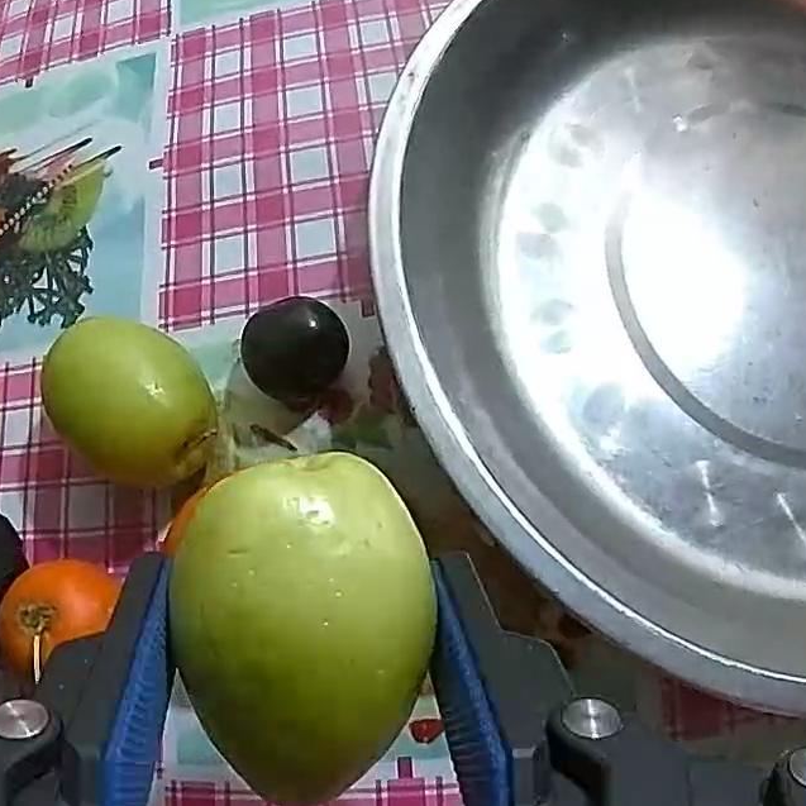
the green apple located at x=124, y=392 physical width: 4.9 centimetres
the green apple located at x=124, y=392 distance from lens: 18.0 centimetres
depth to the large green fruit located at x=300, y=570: 9.8 centimetres
